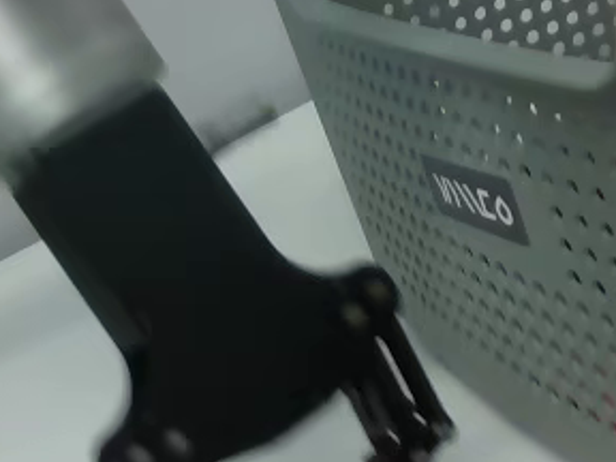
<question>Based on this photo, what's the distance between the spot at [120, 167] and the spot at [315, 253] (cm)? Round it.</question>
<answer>33 centimetres</answer>
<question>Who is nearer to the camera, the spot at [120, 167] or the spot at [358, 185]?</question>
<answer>the spot at [120, 167]</answer>
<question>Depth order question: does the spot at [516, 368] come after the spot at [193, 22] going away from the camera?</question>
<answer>no</answer>
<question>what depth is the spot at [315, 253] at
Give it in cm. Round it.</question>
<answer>66 centimetres</answer>
